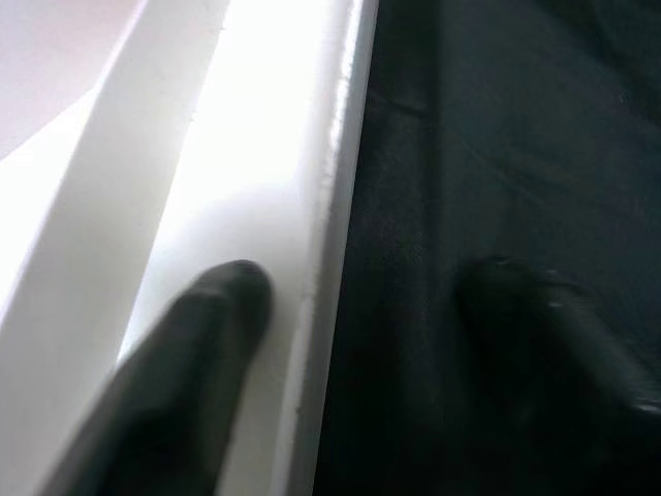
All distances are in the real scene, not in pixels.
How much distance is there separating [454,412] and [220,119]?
4.77 inches

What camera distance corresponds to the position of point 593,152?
0.118 m

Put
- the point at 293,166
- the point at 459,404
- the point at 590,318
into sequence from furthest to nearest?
the point at 293,166 → the point at 459,404 → the point at 590,318

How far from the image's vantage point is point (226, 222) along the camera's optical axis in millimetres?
132

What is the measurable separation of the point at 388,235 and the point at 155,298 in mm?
67

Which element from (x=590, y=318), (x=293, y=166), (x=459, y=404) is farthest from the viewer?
(x=293, y=166)

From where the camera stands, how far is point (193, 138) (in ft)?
0.491

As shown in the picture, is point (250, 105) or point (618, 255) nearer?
point (618, 255)

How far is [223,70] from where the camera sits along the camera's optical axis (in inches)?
6.34

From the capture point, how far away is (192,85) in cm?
15.5

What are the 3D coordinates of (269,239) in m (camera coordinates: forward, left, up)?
(0.124, 0.018, 0.002)

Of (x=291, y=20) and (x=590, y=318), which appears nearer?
(x=590, y=318)

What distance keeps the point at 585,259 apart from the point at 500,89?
0.055 metres

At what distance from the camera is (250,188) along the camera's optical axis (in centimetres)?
13.7

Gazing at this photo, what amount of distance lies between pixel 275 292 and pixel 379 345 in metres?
0.029

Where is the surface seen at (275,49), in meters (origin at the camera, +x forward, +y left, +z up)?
(0.162, 0.021, 0.076)

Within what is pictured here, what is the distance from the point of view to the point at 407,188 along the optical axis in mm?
120

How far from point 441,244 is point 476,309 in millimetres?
27

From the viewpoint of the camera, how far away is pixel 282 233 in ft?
0.404

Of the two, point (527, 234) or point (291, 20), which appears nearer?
point (527, 234)

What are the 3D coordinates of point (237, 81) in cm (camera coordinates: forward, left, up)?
(15.8, 3.5, 6.2)

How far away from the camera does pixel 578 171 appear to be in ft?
0.375

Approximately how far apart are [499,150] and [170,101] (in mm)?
110
